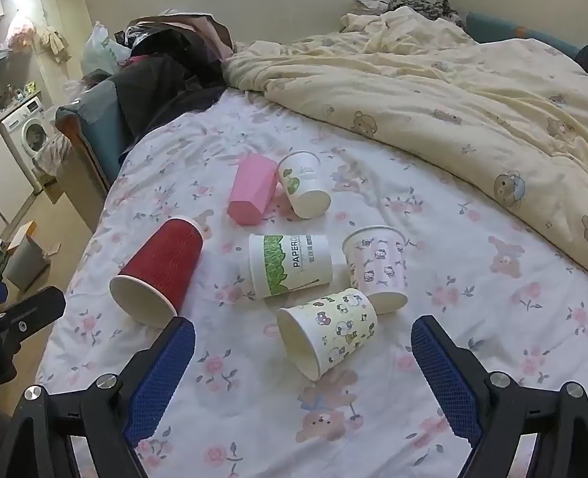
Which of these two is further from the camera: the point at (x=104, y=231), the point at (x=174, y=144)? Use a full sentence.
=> Seen from the camera, of the point at (x=104, y=231) and the point at (x=174, y=144) the further one is the point at (x=174, y=144).
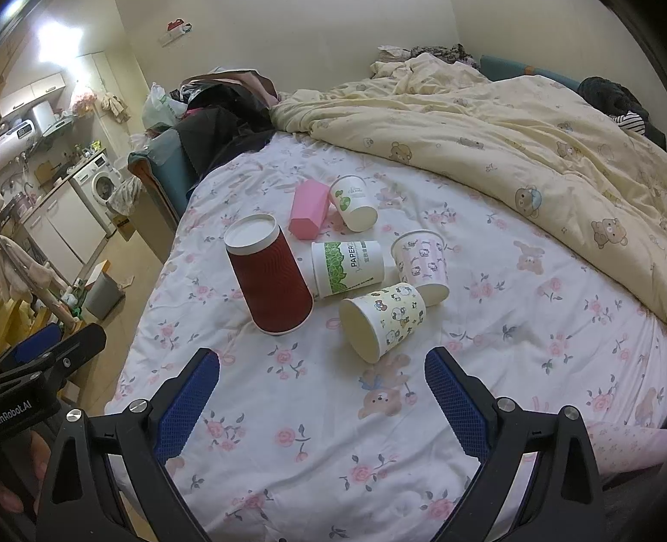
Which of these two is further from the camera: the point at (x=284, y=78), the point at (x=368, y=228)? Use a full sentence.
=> Seen from the camera, of the point at (x=284, y=78) and the point at (x=368, y=228) the further one is the point at (x=284, y=78).
